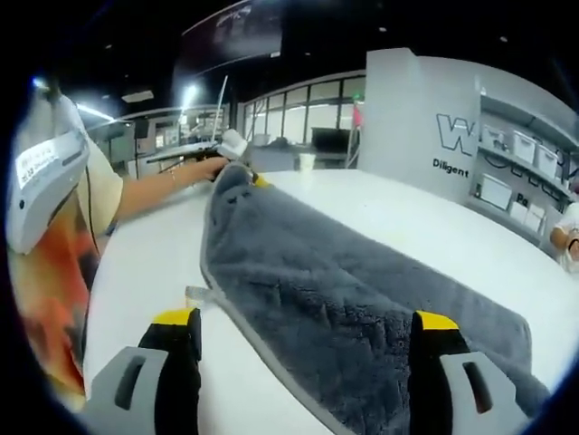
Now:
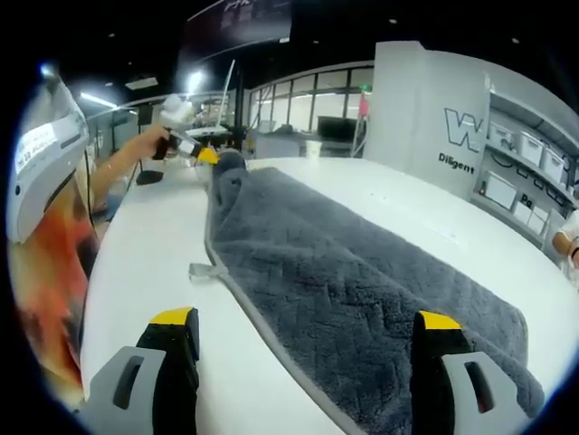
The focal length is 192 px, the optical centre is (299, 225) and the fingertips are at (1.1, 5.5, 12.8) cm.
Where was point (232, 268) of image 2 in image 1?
[230, 293]
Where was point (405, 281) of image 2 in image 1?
[405, 299]
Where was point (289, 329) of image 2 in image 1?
[291, 353]
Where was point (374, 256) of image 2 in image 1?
[372, 276]
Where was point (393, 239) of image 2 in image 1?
[390, 254]
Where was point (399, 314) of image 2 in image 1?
[402, 331]
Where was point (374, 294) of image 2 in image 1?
[376, 312]
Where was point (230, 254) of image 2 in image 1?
[226, 278]
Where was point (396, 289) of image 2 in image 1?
[397, 308]
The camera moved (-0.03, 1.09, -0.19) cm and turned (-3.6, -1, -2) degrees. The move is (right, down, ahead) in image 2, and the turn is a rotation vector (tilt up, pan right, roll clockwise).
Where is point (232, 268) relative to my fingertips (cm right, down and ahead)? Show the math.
In image 1: (230, 293)
Lens distortion: small
Without the rotation = (230, 293) rotated by (3.6, 1, 2) degrees = (233, 277)
Shift in y = 277 - 268 = 9 px, too small to triangulate
Depth ≈ 19.1 cm
Right of the camera ≈ -7.0 cm
Down from the camera ≈ 4.6 cm
Offset = (right, down, depth) - fingertips = (-7.0, 4.6, 19.1) - (1.1, 5.5, 12.8) = (-8.1, -0.9, 6.3) cm
Is that point where the fingertips would close? no
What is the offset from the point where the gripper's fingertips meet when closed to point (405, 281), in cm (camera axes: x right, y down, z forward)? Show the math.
In image 1: (405, 299)
Lens distortion: too large to triangulate
Depth ≈ 19.3 cm
Right of the camera ≈ 12.4 cm
Down from the camera ≈ 6.6 cm
Offset = (right, down, depth) - fingertips = (12.4, 6.6, 19.3) - (1.1, 5.5, 12.8) = (11.3, 1.1, 6.5) cm
Is that point where the fingertips would close? no
